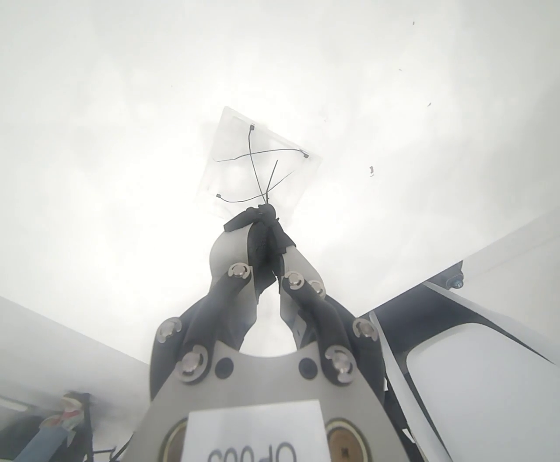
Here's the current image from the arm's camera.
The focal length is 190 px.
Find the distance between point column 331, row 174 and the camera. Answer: 22.2 cm
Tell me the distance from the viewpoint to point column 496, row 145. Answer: 21.6 cm
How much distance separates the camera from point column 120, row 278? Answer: 27.0 cm
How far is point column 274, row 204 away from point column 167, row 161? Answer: 12.6 cm
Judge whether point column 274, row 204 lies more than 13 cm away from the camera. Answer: yes
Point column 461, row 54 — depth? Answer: 17.9 cm
